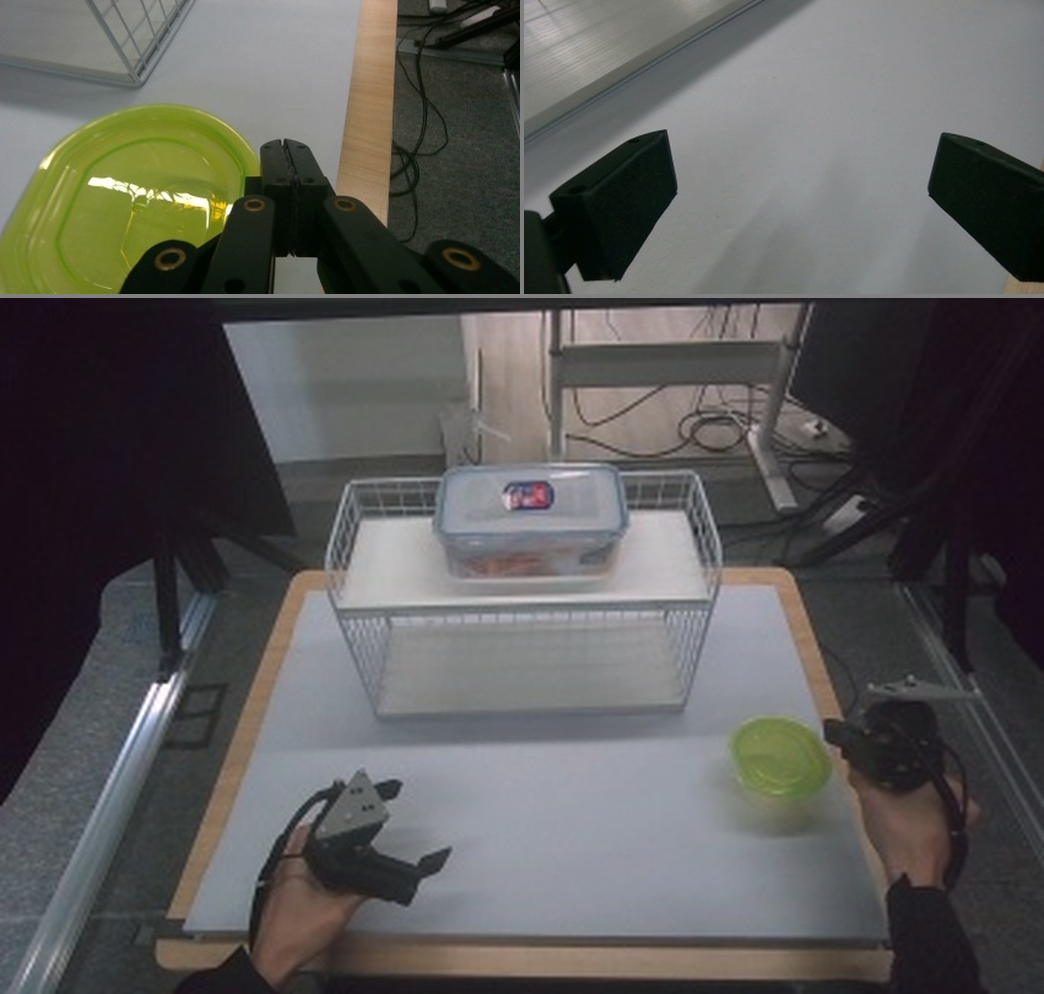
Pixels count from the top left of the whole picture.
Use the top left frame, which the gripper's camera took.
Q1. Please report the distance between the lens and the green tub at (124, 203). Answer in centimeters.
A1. Estimated at 16.2 cm.

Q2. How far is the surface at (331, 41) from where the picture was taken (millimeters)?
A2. Roughly 245 mm.

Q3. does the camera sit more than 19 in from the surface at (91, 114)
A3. no

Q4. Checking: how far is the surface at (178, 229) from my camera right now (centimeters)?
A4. The camera is 14.7 cm from the surface at (178, 229).

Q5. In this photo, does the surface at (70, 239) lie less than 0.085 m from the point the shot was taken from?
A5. no

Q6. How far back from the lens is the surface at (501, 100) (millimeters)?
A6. About 959 mm from the camera.

